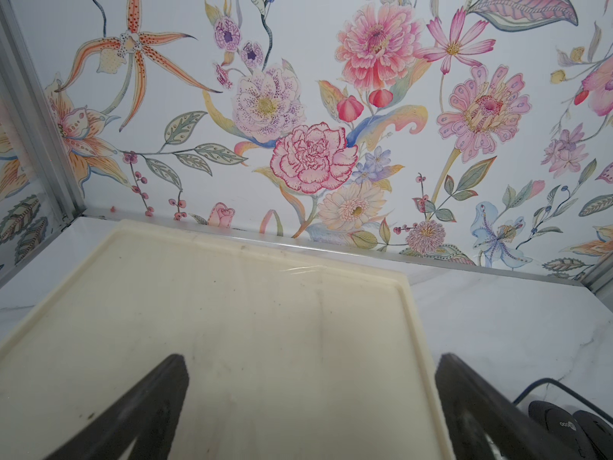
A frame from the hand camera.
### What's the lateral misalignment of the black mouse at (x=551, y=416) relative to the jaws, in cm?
30.6 centimeters to the right.

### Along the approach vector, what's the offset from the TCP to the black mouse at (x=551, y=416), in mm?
129 millimeters.

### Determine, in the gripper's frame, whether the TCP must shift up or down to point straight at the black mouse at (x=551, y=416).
Down.

